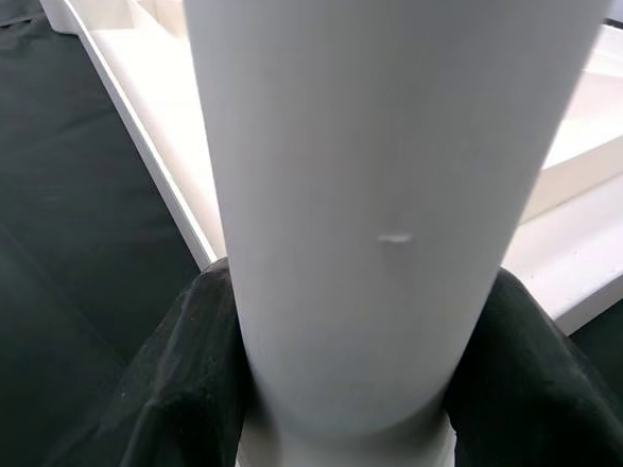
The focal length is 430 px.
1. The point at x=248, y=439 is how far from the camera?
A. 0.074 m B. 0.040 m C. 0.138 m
A. 0.074 m
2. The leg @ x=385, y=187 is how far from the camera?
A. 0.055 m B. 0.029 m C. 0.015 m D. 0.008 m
A. 0.055 m
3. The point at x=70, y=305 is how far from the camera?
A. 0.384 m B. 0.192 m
B. 0.192 m
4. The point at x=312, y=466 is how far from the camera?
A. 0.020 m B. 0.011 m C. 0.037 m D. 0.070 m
D. 0.070 m
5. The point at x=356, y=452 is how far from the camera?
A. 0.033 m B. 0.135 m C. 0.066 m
C. 0.066 m
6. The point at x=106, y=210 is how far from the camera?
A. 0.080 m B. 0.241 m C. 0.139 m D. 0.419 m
B. 0.241 m
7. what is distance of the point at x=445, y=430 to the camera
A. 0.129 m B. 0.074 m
B. 0.074 m
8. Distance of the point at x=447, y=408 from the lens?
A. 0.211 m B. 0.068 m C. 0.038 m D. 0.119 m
B. 0.068 m
